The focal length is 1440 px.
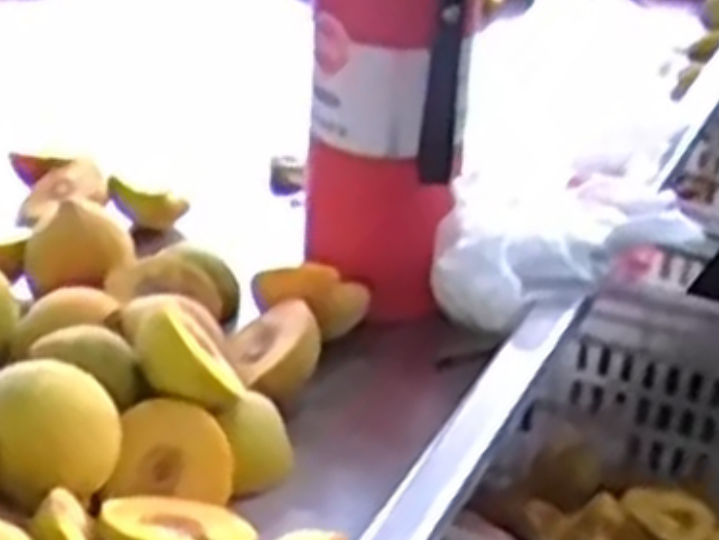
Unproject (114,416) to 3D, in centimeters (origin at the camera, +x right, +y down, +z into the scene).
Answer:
(-10.3, 6.1, 60.3)

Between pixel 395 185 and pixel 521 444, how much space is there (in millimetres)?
508

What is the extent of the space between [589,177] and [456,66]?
0.12 m

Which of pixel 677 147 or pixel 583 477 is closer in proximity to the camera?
pixel 677 147

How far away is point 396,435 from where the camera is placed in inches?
28.98

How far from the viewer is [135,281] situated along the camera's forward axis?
74.4 centimetres

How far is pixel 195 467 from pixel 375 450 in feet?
0.42

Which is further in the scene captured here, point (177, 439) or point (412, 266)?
point (412, 266)

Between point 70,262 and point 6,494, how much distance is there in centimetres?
19.8

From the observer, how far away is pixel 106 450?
598 millimetres

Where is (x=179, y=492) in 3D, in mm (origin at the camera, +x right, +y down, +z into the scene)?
(-79, 97, 628)

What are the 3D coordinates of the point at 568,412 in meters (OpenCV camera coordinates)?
(0.170, 0.116, 1.181)

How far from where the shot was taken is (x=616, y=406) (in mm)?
1162

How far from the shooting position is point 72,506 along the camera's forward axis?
564 millimetres

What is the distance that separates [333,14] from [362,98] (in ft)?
0.15

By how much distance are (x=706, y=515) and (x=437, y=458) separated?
515 mm

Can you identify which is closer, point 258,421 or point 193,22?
point 258,421

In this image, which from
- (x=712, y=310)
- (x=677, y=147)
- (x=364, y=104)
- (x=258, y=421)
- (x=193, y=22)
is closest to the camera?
(x=258, y=421)

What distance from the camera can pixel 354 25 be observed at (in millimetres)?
711

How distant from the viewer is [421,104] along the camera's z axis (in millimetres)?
720

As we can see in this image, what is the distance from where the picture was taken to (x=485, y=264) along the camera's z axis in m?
0.72

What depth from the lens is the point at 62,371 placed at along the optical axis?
59.2 cm

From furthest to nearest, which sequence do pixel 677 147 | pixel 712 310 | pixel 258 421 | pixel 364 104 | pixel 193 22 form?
1. pixel 193 22
2. pixel 712 310
3. pixel 677 147
4. pixel 364 104
5. pixel 258 421
